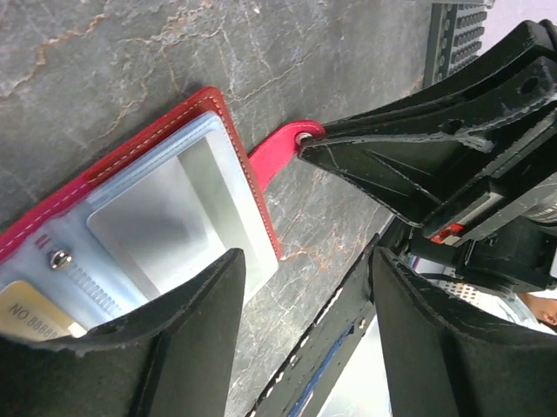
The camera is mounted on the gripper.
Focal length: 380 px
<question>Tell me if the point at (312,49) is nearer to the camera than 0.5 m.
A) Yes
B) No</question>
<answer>A)</answer>
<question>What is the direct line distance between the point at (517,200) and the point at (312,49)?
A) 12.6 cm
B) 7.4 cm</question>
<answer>A)</answer>
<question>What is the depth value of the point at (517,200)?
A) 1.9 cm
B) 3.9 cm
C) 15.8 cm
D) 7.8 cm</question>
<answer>C)</answer>
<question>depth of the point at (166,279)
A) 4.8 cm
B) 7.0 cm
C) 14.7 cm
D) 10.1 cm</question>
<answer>C)</answer>
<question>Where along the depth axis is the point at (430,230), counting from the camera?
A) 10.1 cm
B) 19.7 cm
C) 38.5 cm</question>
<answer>B)</answer>
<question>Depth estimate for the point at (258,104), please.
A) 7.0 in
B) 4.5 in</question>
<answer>A)</answer>
